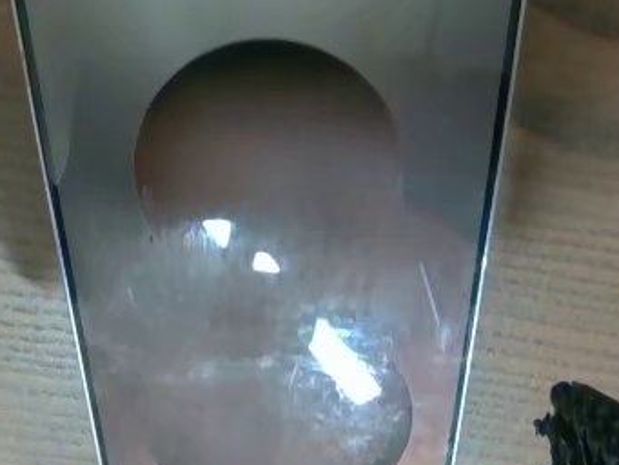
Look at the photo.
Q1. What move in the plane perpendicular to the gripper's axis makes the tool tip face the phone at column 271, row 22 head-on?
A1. Shift 0.1 cm to the right and 5.8 cm up.

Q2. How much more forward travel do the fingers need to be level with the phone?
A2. Around 2.1 cm to go.

